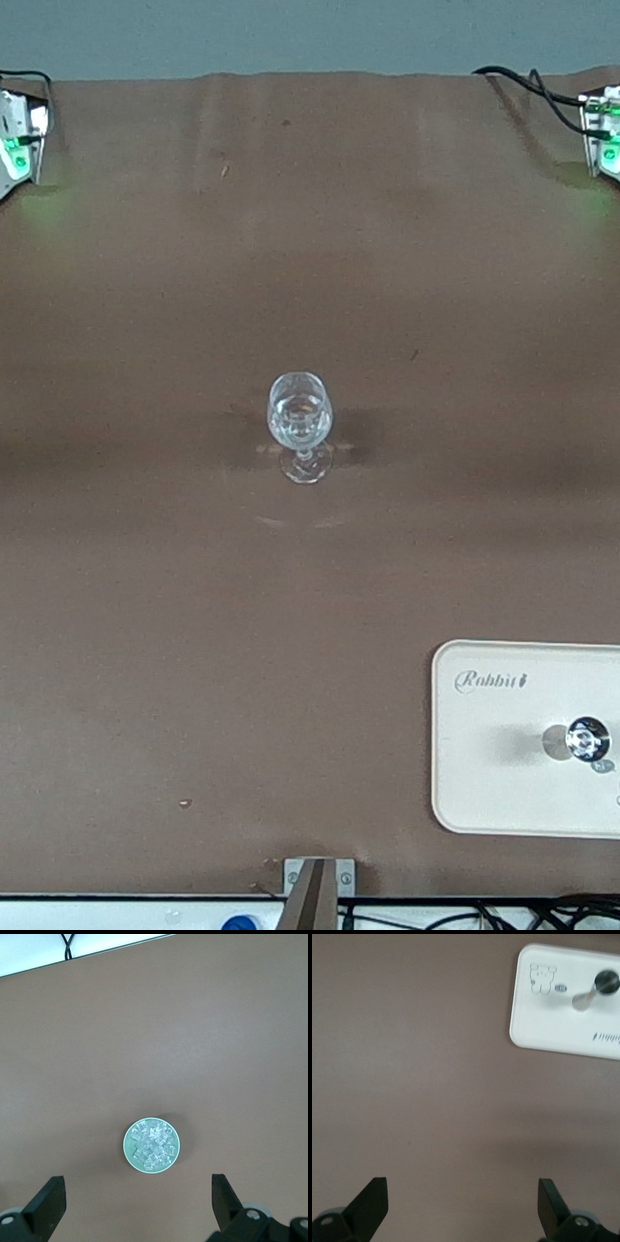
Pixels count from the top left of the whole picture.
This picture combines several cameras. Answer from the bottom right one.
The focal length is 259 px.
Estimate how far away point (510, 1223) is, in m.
0.597
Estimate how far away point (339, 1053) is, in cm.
56.4
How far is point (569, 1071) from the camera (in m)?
0.581
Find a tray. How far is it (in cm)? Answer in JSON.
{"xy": [557, 1027], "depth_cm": 57.4}
